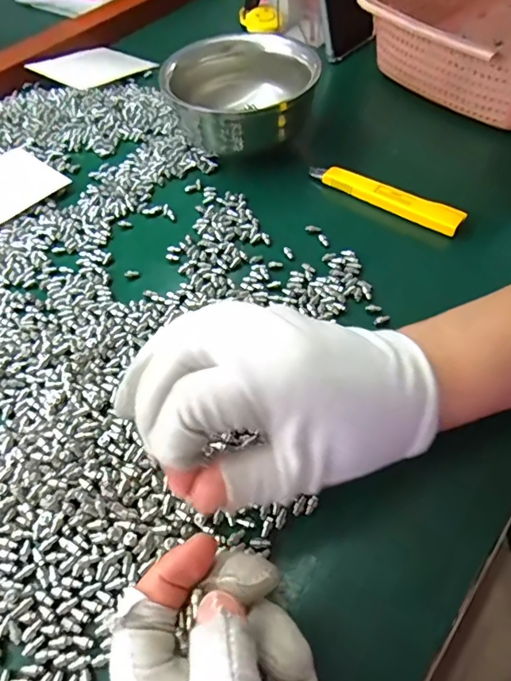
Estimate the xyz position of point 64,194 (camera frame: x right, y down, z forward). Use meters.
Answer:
(-0.161, -0.123, 0.399)

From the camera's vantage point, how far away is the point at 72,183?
0.405m

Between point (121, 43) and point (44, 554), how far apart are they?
2.533ft

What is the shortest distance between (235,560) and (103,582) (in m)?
0.079

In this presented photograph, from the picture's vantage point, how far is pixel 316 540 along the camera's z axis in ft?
0.804

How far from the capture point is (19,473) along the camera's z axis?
0.827 ft

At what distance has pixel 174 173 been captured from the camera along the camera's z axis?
0.406 meters

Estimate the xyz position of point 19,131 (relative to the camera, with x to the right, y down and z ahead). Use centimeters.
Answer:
(-22.3, -19.7, 44.7)

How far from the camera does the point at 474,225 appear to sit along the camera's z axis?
0.343 m

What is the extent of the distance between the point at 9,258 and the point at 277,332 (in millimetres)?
262

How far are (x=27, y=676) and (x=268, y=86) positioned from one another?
1.424ft

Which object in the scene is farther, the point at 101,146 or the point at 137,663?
the point at 101,146

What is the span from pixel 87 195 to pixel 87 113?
0.118m

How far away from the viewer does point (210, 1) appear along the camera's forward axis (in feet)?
2.186

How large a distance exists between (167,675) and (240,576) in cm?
3.9

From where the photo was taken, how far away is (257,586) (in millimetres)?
174

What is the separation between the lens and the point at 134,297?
328 millimetres

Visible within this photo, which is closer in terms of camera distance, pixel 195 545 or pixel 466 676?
pixel 195 545

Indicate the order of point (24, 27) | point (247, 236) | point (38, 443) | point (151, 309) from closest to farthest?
point (38, 443)
point (151, 309)
point (247, 236)
point (24, 27)

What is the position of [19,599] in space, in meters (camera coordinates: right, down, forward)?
(-0.110, 0.120, 0.220)

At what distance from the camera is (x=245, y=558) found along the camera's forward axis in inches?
7.24

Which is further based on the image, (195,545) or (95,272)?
(95,272)

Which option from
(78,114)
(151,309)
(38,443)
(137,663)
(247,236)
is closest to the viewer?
(137,663)
